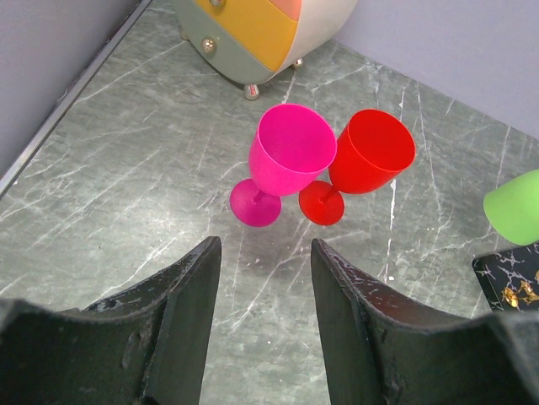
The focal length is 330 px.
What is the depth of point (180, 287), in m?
0.092
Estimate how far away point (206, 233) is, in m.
0.434
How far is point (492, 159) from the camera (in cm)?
66.9
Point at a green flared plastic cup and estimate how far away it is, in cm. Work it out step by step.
Pixel: (511, 206)
Edge pixels: (511, 180), (511, 241)
Size in pixels = 241 − 180 = 61 px
Physical size ≈ 7.8 cm
Depth = focal length × physical size / size in pixels = 330 × 7.8 / 61 = 42.2 cm
